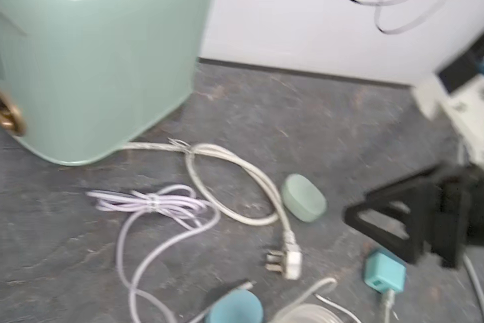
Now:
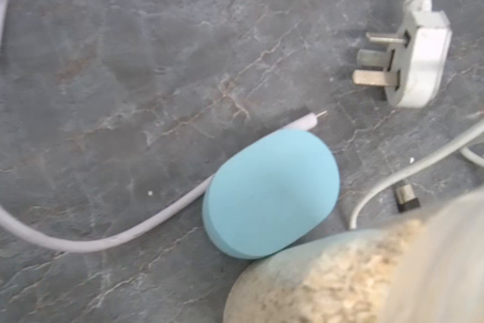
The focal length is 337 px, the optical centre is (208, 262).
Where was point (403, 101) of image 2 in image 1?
[287, 277]
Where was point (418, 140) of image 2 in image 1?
[297, 292]
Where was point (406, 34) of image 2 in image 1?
[284, 252]
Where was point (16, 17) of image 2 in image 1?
[127, 243]
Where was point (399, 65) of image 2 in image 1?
[284, 263]
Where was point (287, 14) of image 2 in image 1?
[236, 240]
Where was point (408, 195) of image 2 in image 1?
hidden
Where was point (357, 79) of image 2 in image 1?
[267, 268]
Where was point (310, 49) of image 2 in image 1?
[246, 254]
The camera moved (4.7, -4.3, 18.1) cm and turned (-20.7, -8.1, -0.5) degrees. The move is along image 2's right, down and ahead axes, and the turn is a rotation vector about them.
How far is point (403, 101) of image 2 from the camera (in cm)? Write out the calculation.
In image 1: (287, 277)
Lens distortion: small, but non-square pixels can throw off triangulation
Estimated depth ≈ 16.0 cm
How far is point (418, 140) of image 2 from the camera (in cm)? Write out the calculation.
In image 1: (297, 292)
Lens distortion: small, but non-square pixels can throw off triangulation
Estimated depth ≈ 17.9 cm
